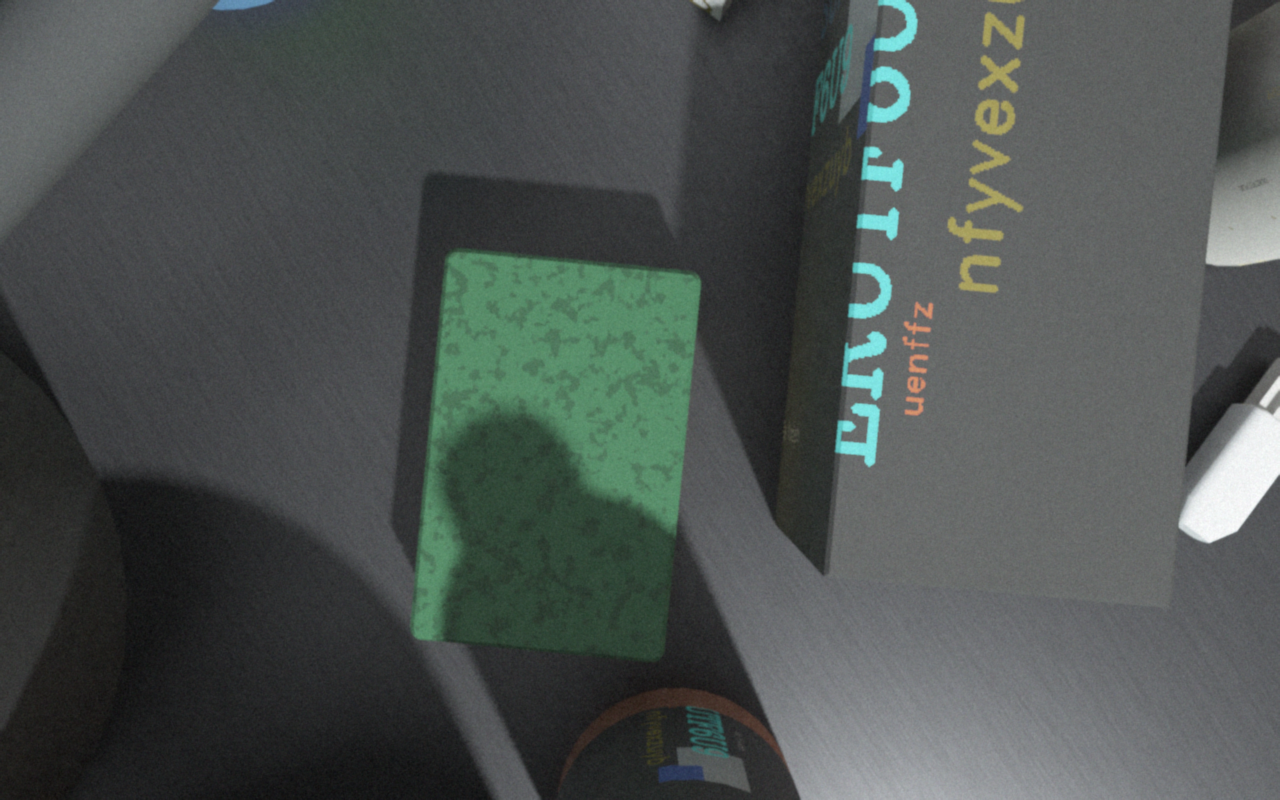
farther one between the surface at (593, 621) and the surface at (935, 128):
the surface at (593, 621)
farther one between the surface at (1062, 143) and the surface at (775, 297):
the surface at (775, 297)
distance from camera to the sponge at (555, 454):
24.3 cm
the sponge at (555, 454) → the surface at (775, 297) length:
7.0 cm
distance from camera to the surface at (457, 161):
26.7 cm
